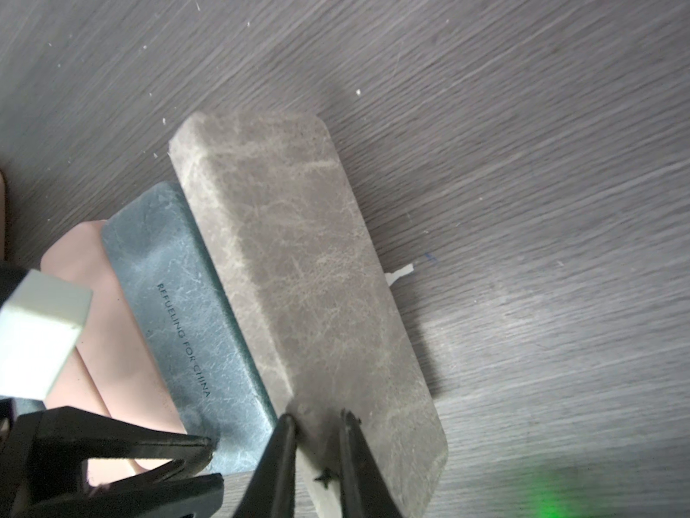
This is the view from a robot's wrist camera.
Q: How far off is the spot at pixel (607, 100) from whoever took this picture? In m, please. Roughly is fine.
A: About 0.12 metres.
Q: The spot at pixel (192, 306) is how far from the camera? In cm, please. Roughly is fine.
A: The camera is 15 centimetres from the spot at pixel (192, 306).
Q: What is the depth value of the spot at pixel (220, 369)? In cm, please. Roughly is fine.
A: Maybe 15 centimetres.
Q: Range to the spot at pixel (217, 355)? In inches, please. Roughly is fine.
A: The depth is 6 inches.
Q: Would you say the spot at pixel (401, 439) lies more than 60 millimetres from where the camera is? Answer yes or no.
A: yes
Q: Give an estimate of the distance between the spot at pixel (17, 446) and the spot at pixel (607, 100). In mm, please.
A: I'd say 268 millimetres.
